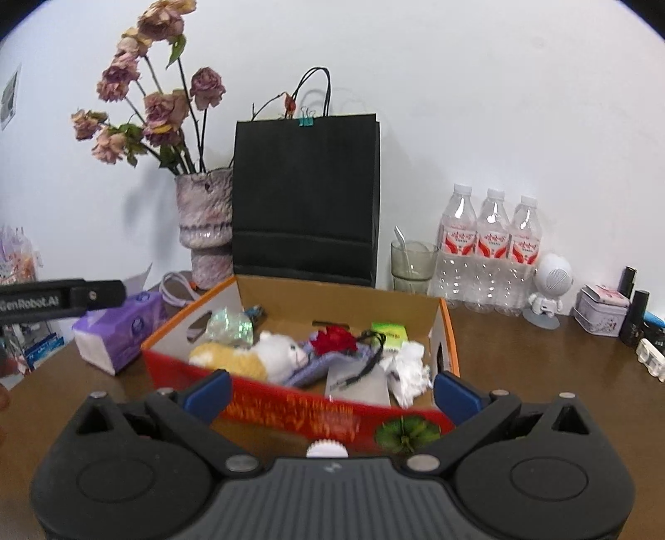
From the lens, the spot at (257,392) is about 26.6 centimetres away.
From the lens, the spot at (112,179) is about 71.0 centimetres away.
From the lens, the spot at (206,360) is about 31.1 centimetres away.
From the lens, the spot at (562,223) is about 47.5 centimetres away.
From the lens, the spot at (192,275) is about 63.0 centimetres away.
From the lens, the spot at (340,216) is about 48.0 centimetres away.
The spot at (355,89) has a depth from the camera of 48.3 centimetres.
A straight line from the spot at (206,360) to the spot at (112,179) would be 79.5 centimetres long.
